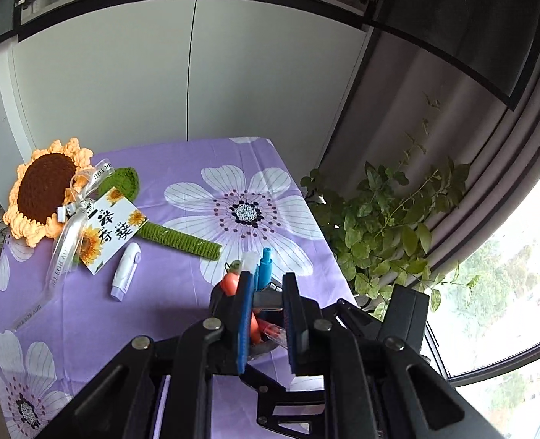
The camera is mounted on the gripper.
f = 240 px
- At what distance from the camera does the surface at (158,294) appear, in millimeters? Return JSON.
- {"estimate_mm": 257}
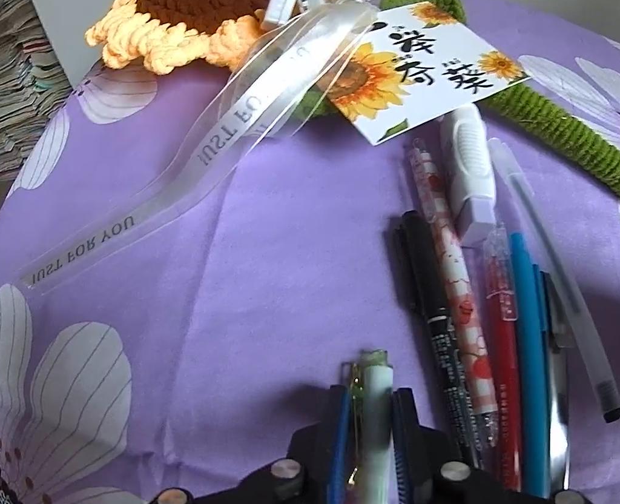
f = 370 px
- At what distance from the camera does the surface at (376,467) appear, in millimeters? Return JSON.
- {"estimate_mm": 103}
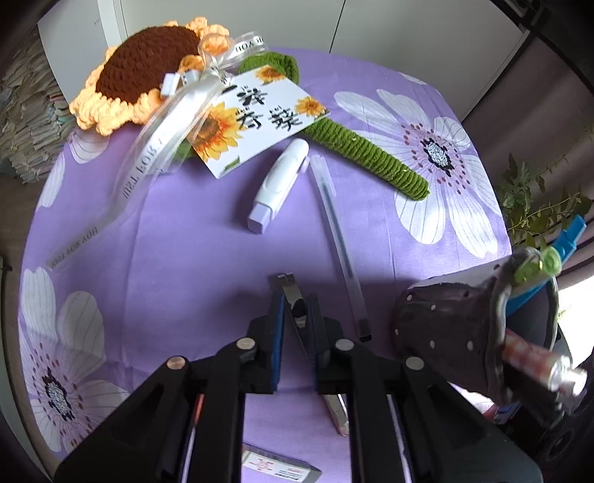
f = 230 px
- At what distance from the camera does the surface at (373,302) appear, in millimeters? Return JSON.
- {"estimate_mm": 152}
